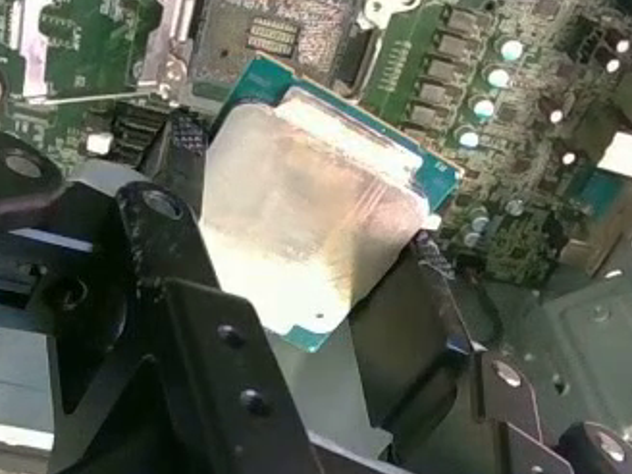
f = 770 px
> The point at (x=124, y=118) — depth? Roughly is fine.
32 cm.
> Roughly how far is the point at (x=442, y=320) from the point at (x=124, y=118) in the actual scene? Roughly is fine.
22 cm.
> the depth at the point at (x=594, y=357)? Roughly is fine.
30 cm.
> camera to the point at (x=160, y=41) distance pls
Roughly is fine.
29 cm.
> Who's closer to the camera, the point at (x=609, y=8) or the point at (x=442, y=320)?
The point at (x=442, y=320).
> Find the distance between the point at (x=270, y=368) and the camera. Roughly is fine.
8 cm.
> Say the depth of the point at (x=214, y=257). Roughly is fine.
15 cm.
